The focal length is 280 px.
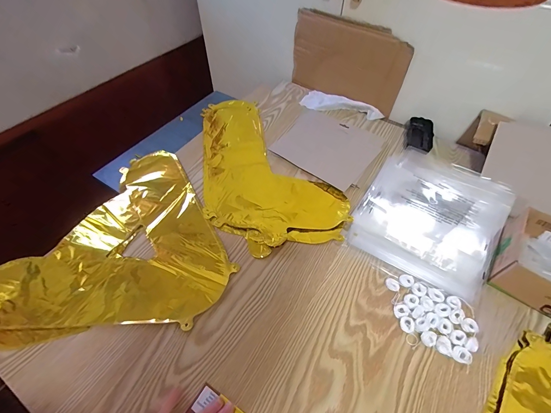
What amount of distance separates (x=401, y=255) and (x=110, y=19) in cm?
105.1

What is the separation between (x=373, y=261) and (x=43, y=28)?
0.900 meters

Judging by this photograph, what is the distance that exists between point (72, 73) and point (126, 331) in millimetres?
818

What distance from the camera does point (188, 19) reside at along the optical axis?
1.099 metres

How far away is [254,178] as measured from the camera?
56.4 centimetres

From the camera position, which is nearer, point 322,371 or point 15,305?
point 322,371

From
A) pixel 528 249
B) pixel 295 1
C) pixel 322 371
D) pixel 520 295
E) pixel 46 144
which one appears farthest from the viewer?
pixel 295 1

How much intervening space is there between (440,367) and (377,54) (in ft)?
1.975

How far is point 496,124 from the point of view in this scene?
0.543 meters

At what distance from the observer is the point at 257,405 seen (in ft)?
1.106

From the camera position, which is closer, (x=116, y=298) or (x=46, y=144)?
(x=116, y=298)

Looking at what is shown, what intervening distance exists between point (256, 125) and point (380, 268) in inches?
16.76

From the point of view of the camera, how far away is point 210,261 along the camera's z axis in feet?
1.472

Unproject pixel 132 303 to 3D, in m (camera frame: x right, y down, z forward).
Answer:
(-0.211, 0.143, 0.408)

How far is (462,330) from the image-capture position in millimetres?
387

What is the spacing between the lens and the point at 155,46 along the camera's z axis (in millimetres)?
1051

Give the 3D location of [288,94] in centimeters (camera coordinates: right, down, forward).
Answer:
(3.5, -30.2, 74.6)

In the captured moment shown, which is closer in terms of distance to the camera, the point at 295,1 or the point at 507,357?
the point at 507,357

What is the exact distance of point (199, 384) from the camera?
349mm

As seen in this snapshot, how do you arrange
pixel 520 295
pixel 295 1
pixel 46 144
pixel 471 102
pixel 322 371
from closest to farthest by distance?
pixel 322 371 < pixel 520 295 < pixel 471 102 < pixel 46 144 < pixel 295 1

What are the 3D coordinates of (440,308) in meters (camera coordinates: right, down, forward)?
(0.241, 0.149, 0.402)

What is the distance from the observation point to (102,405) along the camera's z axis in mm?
335

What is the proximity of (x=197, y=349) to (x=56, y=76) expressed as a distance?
33.66 inches
